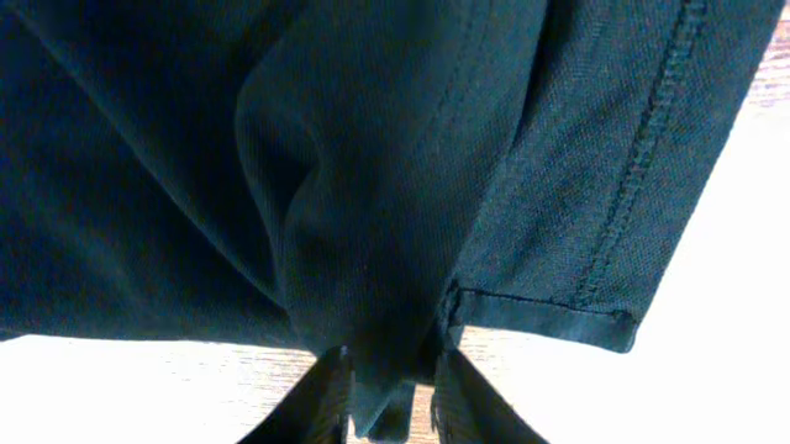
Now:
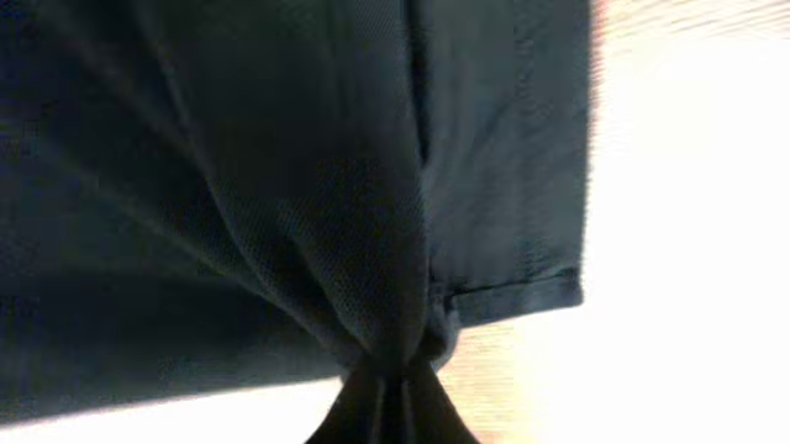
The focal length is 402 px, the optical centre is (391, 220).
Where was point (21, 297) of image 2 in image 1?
out of view
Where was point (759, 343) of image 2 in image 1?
out of view
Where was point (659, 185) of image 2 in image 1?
out of view
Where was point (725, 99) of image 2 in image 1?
out of view
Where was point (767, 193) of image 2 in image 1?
out of view
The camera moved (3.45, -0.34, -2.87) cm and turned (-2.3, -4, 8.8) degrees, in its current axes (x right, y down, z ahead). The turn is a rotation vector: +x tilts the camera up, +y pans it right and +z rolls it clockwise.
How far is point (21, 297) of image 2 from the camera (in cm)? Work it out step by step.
Same point in image 1: out of view, so can't triangulate
Estimated depth ~ 15.7 cm
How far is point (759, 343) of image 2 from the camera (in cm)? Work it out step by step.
Same point in image 1: out of view, so can't triangulate
Estimated depth ~ 13.0 cm
